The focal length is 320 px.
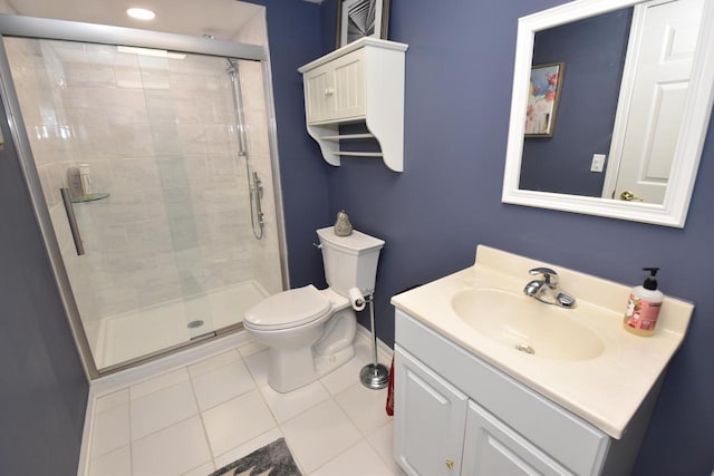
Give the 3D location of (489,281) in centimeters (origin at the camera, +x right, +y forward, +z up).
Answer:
(52, 125, -17)

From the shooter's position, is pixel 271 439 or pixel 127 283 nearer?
pixel 271 439

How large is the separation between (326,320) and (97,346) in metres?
1.60

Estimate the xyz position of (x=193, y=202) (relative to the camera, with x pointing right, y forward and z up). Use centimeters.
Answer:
(-133, 260, 29)

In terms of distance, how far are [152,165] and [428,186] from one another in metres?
2.11

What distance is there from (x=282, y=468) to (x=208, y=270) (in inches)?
71.7

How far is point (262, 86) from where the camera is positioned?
6.80 ft

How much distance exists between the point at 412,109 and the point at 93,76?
215 centimetres

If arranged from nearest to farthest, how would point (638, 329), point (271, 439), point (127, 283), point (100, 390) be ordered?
point (638, 329)
point (271, 439)
point (100, 390)
point (127, 283)

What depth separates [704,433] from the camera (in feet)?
2.92

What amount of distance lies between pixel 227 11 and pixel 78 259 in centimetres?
181

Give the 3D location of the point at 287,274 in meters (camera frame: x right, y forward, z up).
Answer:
(-0.52, 2.39, -0.28)

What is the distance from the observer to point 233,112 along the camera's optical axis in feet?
8.46

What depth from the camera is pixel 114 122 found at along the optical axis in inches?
88.7

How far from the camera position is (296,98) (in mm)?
2094

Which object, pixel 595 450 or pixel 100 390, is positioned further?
pixel 100 390

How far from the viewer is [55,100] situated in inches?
80.7

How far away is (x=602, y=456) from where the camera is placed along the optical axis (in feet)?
2.16

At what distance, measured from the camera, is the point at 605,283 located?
1001 millimetres

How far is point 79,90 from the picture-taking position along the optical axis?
6.93 feet

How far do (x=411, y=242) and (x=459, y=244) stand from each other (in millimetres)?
318

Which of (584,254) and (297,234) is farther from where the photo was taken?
(297,234)

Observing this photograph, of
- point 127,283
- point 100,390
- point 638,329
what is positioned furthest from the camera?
point 127,283
